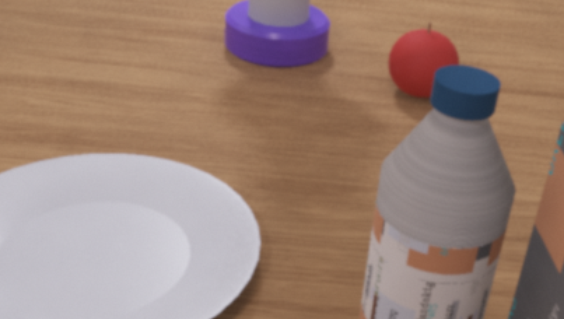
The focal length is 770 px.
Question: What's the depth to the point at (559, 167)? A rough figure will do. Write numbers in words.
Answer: thirty-five centimetres

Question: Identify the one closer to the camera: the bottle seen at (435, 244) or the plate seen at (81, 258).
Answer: the bottle

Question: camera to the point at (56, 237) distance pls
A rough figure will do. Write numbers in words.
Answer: fifty-one centimetres

